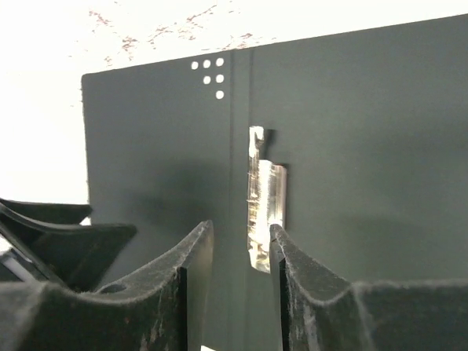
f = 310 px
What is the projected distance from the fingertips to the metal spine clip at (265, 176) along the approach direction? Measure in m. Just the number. 0.107
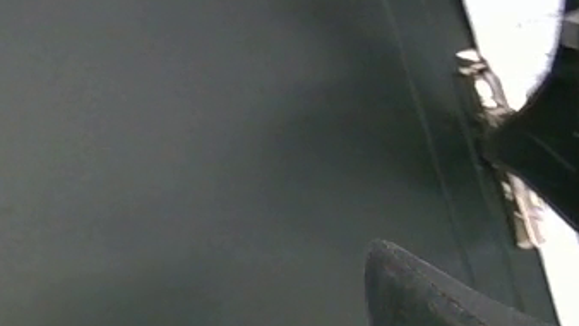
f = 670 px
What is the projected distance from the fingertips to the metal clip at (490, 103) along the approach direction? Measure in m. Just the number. 0.155
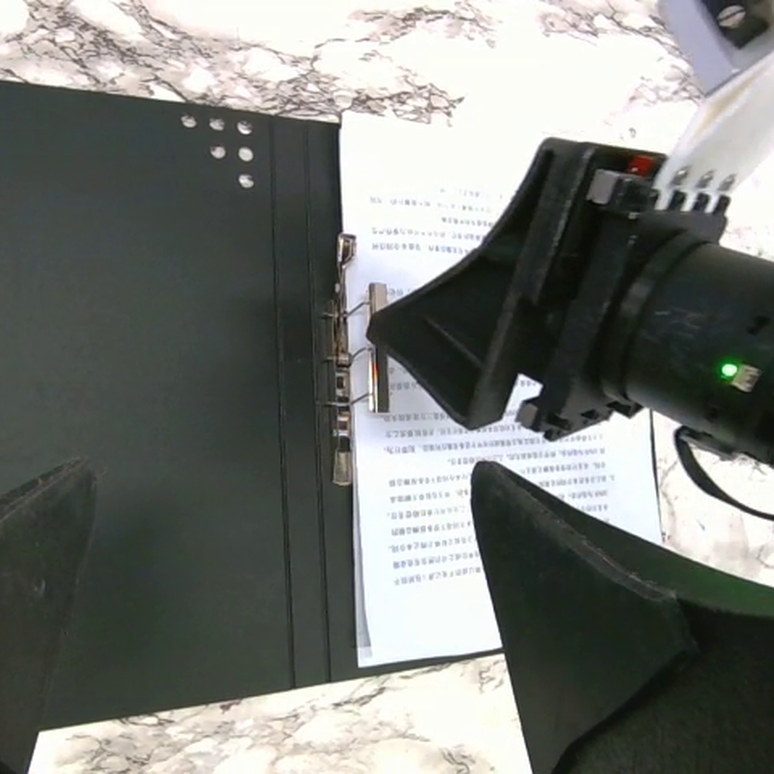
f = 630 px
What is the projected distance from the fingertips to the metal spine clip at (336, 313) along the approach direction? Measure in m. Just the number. 0.176
